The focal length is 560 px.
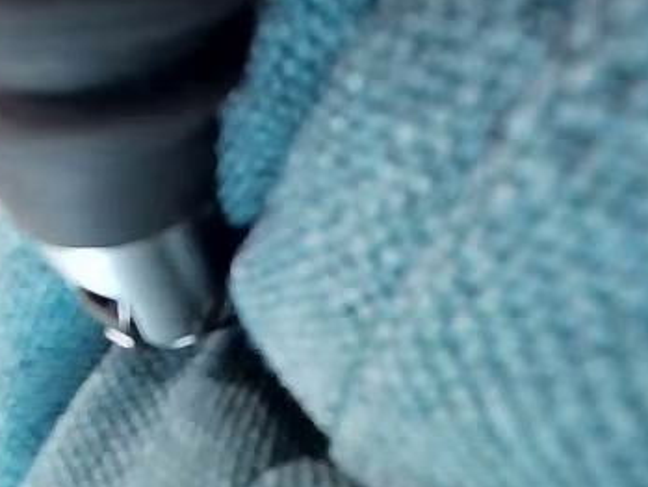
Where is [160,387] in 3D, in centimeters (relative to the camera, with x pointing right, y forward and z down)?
(-2.2, 7.8, 1.9)

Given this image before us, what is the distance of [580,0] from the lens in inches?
1.59

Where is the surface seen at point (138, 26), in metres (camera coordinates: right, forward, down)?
(-0.018, 0.053, -0.021)

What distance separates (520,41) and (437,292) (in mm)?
23

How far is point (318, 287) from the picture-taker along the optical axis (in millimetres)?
62

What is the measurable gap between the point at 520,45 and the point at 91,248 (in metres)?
0.05

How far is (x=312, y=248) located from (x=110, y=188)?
0.95 inches

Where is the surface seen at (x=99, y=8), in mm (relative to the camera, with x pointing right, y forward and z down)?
(-21, 51, -22)

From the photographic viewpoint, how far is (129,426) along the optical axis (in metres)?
0.08

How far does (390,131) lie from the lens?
0.05m

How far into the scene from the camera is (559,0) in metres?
0.04

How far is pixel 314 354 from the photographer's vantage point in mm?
65

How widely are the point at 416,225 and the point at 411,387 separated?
0.02m

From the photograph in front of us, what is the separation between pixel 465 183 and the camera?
0.159 feet

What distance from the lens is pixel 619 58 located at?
39mm

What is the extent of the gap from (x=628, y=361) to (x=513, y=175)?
0.059 ft

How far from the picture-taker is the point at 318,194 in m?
0.06

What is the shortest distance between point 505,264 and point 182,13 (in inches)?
1.54
